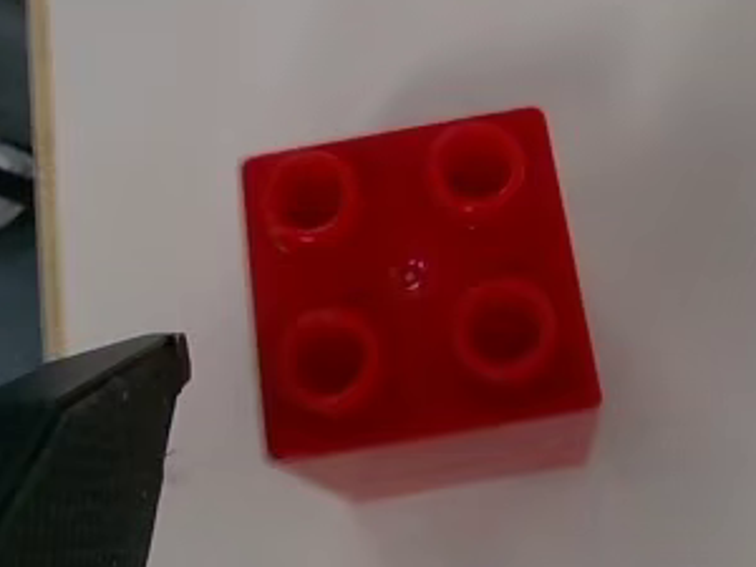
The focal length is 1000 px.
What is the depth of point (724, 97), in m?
0.139
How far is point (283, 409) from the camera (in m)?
0.093
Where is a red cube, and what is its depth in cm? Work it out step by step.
Position in the image: (417, 298)
Edge pixels: (258, 337), (578, 281)
Size in pixels = sqrt((578 - 258)**2 + (337 - 281)**2) = 325 px
Actual size ~ 3.1 cm
Distance = focal length * actual size / size in pixels = 1000 * 3.1 / 325 = 9.5 cm
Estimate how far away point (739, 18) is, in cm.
14.4
